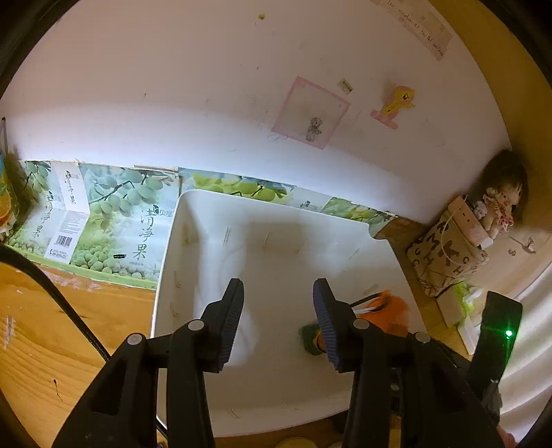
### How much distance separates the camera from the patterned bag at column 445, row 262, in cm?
36.1 centimeters or so.

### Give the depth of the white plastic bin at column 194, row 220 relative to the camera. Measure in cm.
Its depth is about 25.8 centimeters.

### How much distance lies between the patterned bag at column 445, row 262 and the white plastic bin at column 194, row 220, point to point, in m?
I'd say 0.501 meters.

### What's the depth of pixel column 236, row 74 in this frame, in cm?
I'd estimate 16.2 centimeters.

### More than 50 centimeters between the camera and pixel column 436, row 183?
No

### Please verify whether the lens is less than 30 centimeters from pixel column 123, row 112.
Yes

